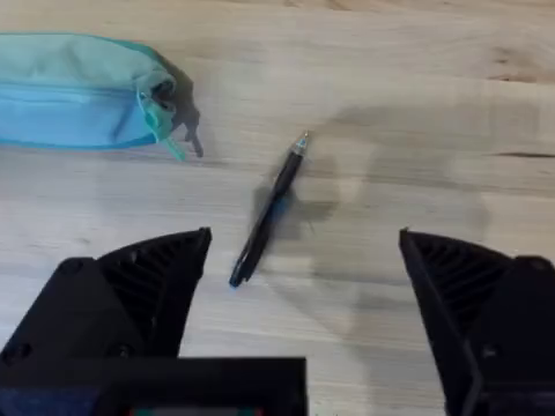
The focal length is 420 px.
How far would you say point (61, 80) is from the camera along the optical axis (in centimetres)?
28.1

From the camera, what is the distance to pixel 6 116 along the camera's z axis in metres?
0.30

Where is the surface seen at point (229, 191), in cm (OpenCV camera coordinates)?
(-4.1, -1.5, 37.0)

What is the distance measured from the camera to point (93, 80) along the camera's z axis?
0.28 metres

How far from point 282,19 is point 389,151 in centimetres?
14.0

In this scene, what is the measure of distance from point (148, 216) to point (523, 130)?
0.33 m

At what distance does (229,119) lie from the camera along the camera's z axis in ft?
1.18

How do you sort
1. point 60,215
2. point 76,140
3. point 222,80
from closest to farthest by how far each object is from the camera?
point 76,140 → point 222,80 → point 60,215

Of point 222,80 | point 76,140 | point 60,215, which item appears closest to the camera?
point 76,140

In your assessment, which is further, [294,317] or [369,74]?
[294,317]

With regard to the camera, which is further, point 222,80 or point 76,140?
point 222,80

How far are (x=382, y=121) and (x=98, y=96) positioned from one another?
0.703 feet

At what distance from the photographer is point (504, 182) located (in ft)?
1.13

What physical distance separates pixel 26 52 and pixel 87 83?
0.05 m

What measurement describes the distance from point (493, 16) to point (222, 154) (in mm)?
247

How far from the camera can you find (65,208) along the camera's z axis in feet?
1.27

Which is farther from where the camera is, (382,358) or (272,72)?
(382,358)

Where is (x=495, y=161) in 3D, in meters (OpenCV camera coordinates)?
(0.182, -0.039, 0.343)

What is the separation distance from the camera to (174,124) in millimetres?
366

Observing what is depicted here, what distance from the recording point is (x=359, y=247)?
0.36 m

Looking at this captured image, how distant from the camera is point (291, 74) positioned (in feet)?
1.15

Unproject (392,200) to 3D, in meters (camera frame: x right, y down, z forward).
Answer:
(0.098, -0.006, 0.356)

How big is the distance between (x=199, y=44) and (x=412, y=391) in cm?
35.6
